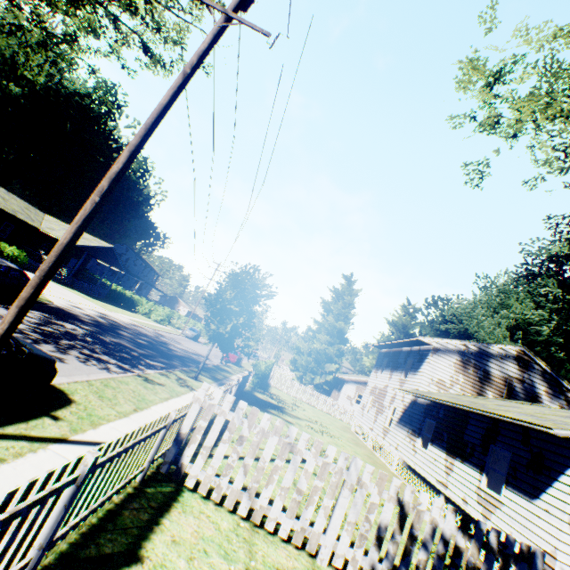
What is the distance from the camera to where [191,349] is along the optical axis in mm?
29891

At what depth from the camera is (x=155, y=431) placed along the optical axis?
16.1ft

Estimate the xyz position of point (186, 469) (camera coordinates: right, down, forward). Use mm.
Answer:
(-1986, 3729, 5750)

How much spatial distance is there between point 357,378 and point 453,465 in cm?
2811

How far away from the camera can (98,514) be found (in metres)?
4.11

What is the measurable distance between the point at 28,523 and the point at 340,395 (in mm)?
40600

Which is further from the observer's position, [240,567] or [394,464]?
[394,464]

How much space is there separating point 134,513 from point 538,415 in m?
12.8

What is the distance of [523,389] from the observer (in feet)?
59.3

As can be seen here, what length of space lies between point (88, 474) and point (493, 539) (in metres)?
7.21

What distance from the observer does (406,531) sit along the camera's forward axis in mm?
8945

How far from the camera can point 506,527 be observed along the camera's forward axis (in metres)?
9.02

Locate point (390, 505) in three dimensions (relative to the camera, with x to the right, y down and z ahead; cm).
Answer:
(208, 434, 562)

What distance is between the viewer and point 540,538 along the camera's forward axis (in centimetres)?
801

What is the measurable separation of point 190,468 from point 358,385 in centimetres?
3784

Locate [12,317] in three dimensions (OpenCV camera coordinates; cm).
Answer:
(-417, 50, 437)

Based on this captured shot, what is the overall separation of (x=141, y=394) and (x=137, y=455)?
527 centimetres

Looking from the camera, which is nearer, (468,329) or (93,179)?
(468,329)

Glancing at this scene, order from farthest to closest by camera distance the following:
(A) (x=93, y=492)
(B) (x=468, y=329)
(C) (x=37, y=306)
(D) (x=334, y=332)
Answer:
(D) (x=334, y=332), (B) (x=468, y=329), (C) (x=37, y=306), (A) (x=93, y=492)

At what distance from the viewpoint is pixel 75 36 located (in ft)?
49.8

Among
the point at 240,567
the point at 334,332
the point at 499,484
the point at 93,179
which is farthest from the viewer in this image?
the point at 93,179

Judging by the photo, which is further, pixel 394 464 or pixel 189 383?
pixel 394 464

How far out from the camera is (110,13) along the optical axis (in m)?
16.4
